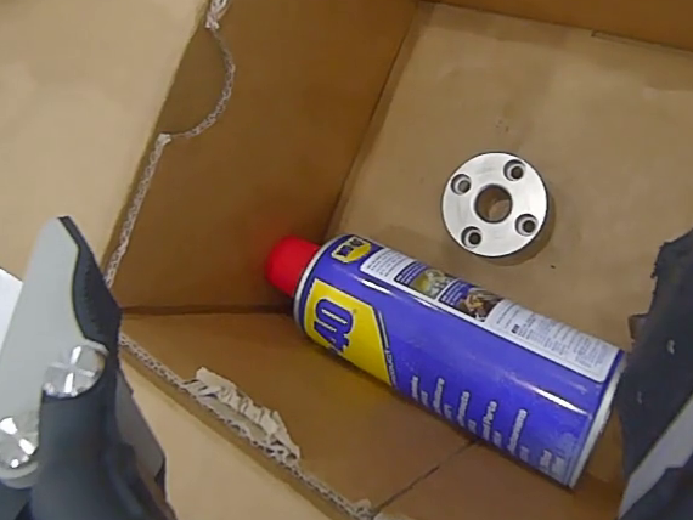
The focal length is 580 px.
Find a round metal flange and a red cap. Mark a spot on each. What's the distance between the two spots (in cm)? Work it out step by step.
Round metal flange: at (496, 208), depth ≈ 32.1 cm
Red cap: at (289, 264), depth ≈ 33.2 cm
Difference in the image plane ≈ 12.0 cm
Depth difference = 33.2 − 32.1 = 1.1 cm
Distance = √(difference in the image plane² + depth difference²) = √(12.0² + 1.1²) = 12.1 cm
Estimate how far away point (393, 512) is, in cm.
18.7
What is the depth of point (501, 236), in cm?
30.5
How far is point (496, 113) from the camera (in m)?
0.341
